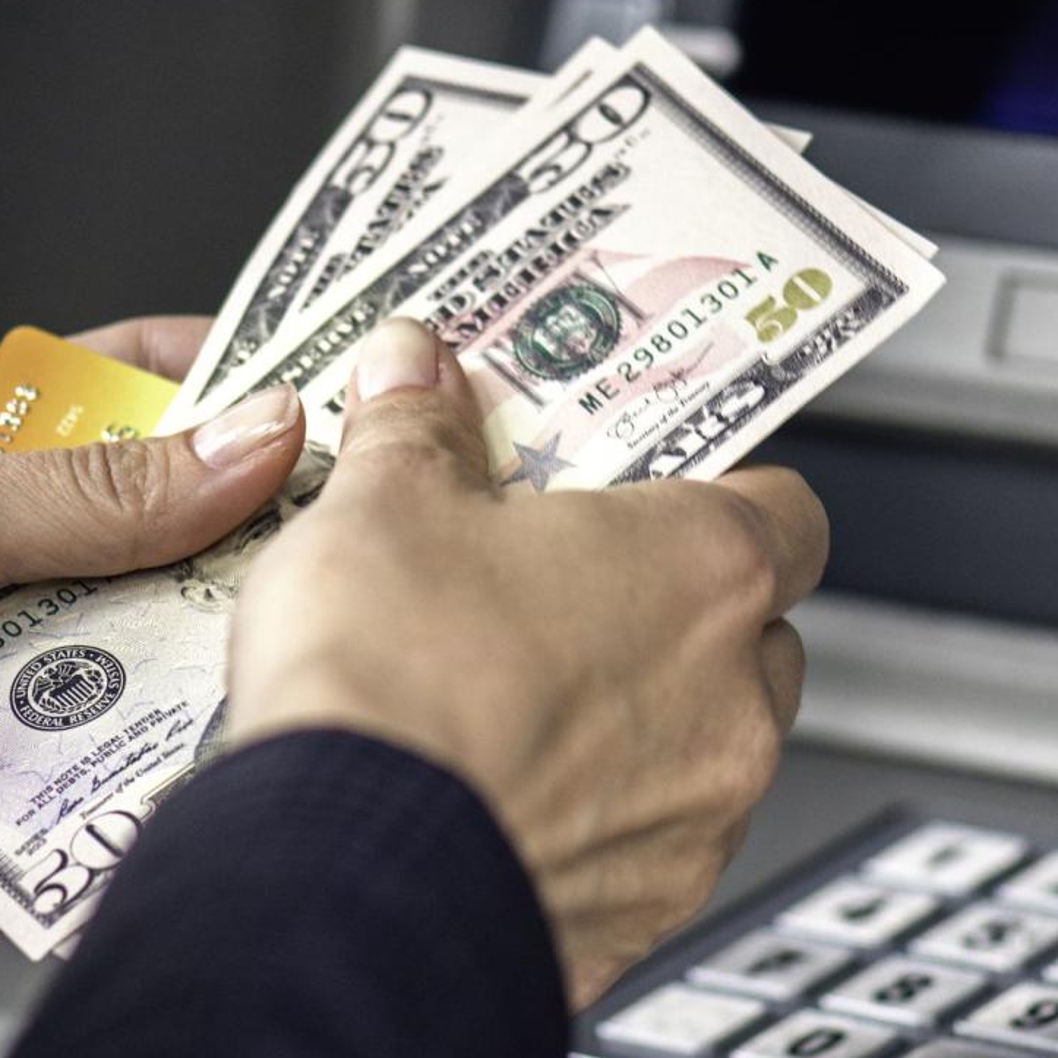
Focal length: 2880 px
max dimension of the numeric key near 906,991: 2.2 centimetres.
